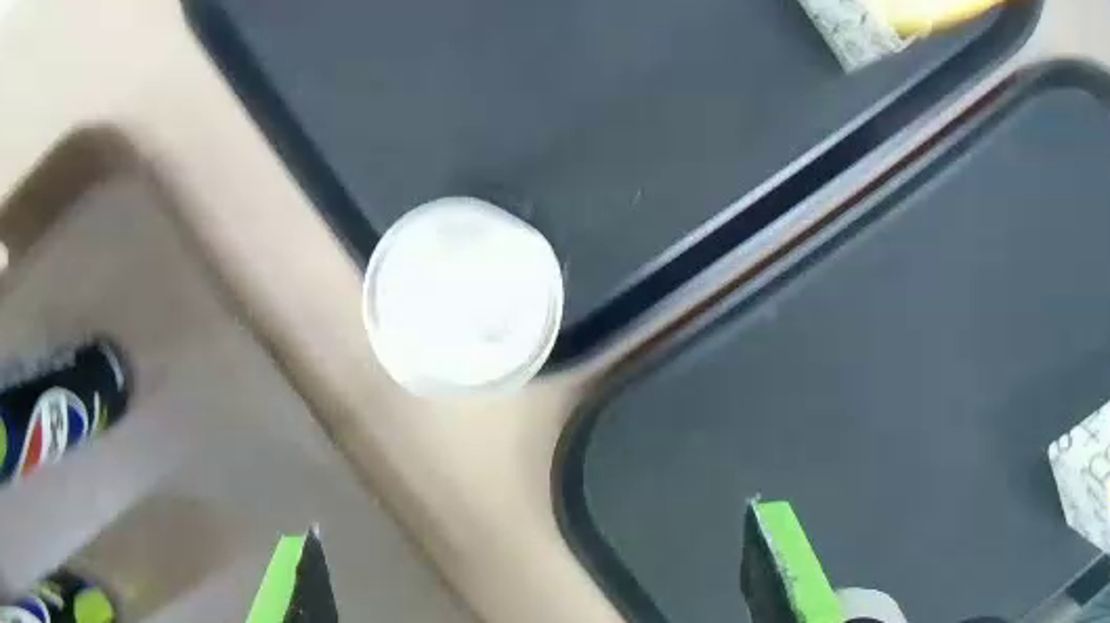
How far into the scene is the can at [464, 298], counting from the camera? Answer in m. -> 0.191 meters
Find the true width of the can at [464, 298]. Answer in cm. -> 5.1 centimeters
